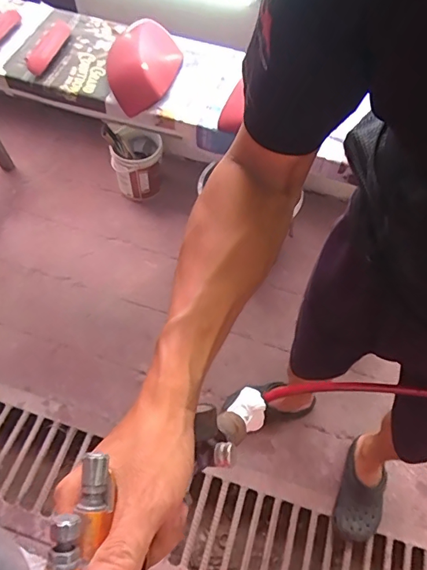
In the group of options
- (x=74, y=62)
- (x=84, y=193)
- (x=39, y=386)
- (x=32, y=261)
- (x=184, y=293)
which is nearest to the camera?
(x=184, y=293)

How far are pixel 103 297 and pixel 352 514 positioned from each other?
959 millimetres

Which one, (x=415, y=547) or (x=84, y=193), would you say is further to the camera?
(x=84, y=193)

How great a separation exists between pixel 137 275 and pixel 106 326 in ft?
0.705

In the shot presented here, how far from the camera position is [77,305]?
4.829 ft

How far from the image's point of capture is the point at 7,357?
1.368m

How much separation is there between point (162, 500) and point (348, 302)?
45.0 centimetres

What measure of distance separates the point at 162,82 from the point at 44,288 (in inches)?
33.22

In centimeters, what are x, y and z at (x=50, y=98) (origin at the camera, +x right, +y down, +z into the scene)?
(-33.9, -38.8, 94.5)

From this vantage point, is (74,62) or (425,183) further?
(74,62)

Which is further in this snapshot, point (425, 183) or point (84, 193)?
point (84, 193)

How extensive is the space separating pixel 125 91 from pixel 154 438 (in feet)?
2.602

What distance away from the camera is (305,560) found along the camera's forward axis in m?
1.152

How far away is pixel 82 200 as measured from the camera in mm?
1704

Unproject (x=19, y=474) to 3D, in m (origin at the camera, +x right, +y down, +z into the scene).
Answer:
(-0.525, 0.513, 1.230)

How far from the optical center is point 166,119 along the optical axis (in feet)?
2.959

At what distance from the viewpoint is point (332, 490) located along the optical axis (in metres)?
1.217

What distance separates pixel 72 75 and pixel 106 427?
2.961 ft

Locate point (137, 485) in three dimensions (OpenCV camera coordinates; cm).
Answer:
(-4.4, 11.8, 26.6)

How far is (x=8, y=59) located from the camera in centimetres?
100.5

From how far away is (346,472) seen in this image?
47.08 inches

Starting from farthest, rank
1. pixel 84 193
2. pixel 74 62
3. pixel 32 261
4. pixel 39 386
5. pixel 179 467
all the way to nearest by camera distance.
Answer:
pixel 84 193, pixel 32 261, pixel 39 386, pixel 74 62, pixel 179 467

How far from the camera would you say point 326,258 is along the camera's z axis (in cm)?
67.4
